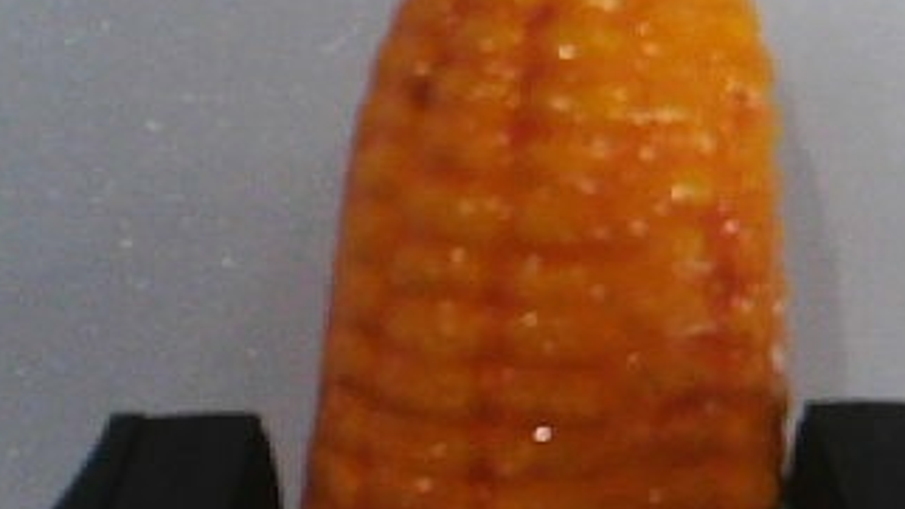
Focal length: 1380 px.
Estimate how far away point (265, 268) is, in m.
0.146
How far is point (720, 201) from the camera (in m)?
0.104
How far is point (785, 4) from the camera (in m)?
0.143
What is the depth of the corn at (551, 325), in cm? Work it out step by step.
True span ~ 3.5 cm
Opposite edges: (329, 312), (781, 340)
Apparent span = sqrt((781 - 329)**2 + (340 - 312)**2) = 453 px
Distance from the camera = focal length * true span / apparent span = 1380 * 3.5 / 453 = 10.7 cm
